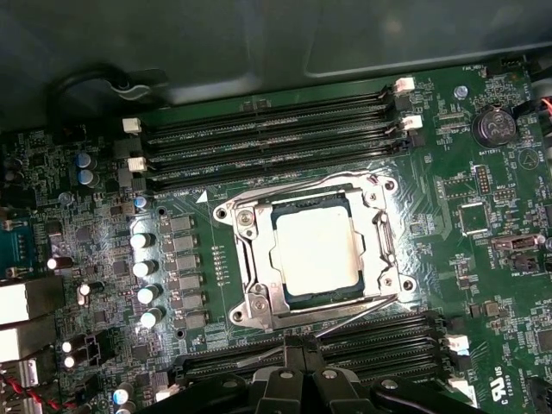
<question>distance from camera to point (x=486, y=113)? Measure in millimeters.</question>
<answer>190 millimeters</answer>
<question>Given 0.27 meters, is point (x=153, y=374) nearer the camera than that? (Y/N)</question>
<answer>Y</answer>
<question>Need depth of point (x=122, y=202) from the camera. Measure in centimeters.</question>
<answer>18.5 centimeters</answer>
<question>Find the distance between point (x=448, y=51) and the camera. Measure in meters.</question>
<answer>0.183 meters</answer>
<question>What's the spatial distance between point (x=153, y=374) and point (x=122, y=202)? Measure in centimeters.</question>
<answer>9.1 centimeters</answer>
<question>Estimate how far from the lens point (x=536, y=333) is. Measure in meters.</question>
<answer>0.189 meters</answer>
